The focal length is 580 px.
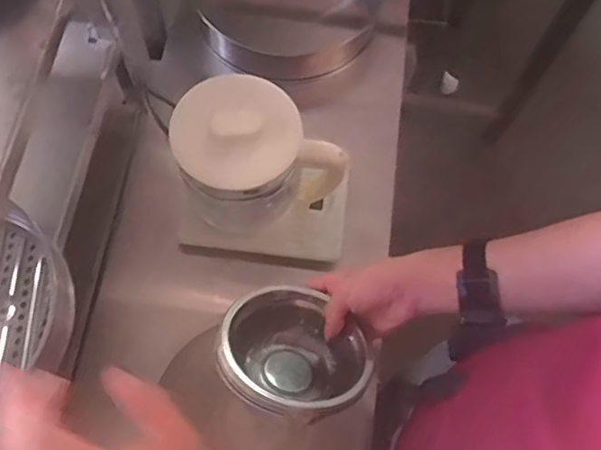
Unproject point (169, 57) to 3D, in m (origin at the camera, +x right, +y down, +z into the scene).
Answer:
(-0.242, -0.311, 1.066)

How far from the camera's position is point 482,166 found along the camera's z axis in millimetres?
2075

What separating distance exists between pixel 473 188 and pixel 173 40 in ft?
4.46

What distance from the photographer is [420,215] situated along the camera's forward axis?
2084mm

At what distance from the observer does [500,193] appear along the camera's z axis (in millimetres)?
2110

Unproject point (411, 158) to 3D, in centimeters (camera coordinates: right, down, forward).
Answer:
(39.2, -23.4, 203.4)

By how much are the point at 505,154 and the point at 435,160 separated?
10.26 inches

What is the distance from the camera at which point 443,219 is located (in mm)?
2123

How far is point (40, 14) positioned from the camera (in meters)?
0.70

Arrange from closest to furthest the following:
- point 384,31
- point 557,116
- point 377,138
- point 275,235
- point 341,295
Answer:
point 341,295, point 275,235, point 377,138, point 384,31, point 557,116

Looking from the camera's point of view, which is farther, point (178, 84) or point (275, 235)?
point (178, 84)

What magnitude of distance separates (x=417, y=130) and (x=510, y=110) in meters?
0.35

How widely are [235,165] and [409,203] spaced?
1.49 m

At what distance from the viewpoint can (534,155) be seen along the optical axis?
6.816ft

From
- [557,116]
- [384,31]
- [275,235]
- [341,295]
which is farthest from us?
[557,116]

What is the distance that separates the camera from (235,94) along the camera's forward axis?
67.4 centimetres

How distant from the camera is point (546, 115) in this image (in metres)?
2.05

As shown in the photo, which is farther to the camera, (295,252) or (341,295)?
(295,252)

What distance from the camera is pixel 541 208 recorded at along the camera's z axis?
2.12 meters

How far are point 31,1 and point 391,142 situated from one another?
0.57 m

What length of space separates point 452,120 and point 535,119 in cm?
31.6

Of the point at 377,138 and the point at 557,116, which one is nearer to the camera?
the point at 377,138

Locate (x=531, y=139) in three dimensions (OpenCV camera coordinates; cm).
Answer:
(82.5, -30.8, 205.4)
